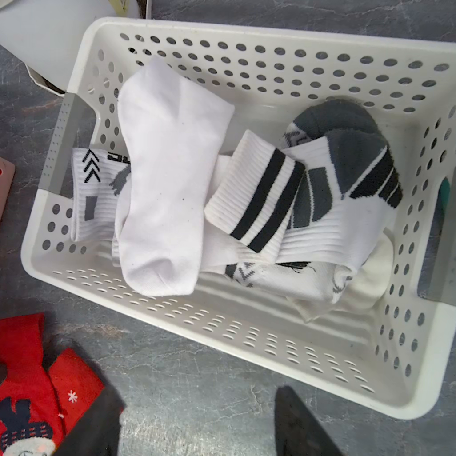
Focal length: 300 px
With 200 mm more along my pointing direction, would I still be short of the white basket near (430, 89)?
no
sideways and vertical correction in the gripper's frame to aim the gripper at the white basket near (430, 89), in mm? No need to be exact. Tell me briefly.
It's 162 mm to the right and 81 mm up.
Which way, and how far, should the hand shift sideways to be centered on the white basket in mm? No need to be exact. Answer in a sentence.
For the fingers to line up with the white basket, the hand should shift 162 mm to the right.
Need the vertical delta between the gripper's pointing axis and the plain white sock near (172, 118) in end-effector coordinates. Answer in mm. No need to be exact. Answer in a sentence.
The up/down move of the end effector in its own frame that lines it up with the plain white sock near (172, 118) is 61 mm up.
